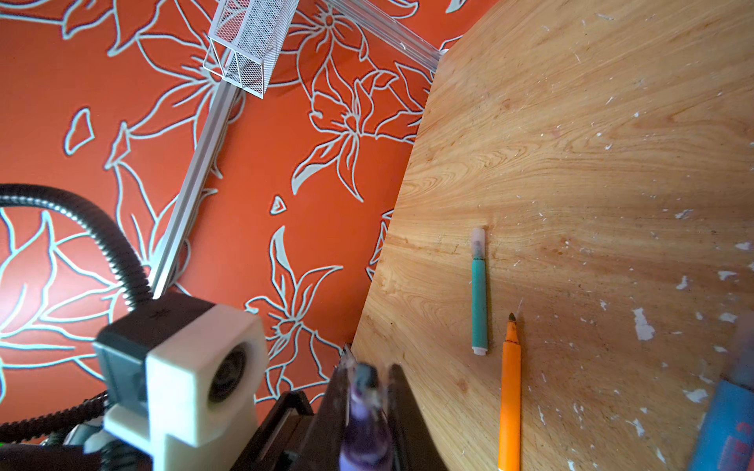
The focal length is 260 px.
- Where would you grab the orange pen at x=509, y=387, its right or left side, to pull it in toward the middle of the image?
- Left
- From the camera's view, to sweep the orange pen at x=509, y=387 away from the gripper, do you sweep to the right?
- Yes
